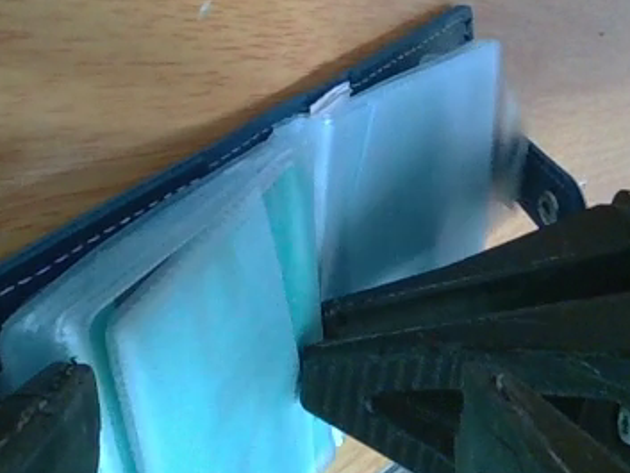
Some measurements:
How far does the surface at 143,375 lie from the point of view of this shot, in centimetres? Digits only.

10.4

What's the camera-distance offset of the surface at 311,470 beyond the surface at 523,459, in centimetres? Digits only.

9.2

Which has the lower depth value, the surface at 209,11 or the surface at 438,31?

surface at 209,11

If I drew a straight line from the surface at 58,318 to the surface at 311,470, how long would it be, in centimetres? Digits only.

9.7

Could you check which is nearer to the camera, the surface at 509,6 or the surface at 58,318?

surface at 58,318

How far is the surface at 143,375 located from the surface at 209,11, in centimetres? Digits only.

5.9

